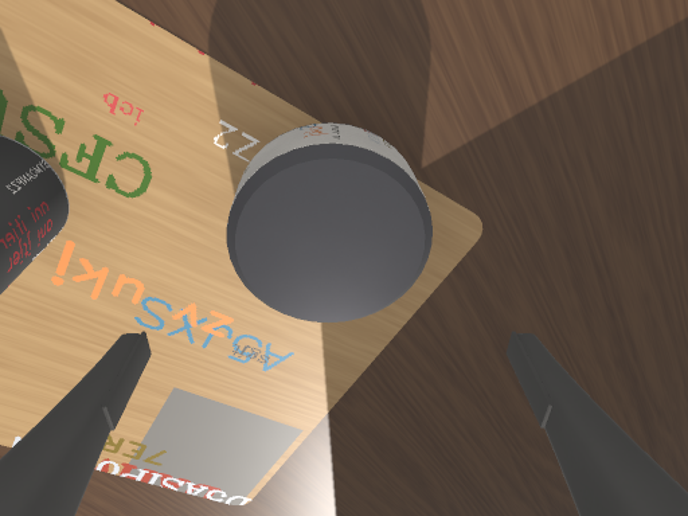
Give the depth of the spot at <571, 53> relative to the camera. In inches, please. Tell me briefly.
The spot at <571, 53> is at a depth of 7.2 inches.
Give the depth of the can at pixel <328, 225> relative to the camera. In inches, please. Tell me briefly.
The can at pixel <328, 225> is at a depth of 7.1 inches.
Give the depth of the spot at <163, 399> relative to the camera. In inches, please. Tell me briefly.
The spot at <163, 399> is at a depth of 11.0 inches.
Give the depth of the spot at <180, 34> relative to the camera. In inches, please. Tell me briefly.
The spot at <180, 34> is at a depth of 6.8 inches.
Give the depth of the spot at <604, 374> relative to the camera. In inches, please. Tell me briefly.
The spot at <604, 374> is at a depth of 11.4 inches.
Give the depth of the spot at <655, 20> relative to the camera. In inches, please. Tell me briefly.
The spot at <655, 20> is at a depth of 7.1 inches.
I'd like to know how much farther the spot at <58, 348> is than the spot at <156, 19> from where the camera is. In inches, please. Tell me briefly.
Measured from the camera, the spot at <58, 348> sits behind the spot at <156, 19> by 3.2 inches.
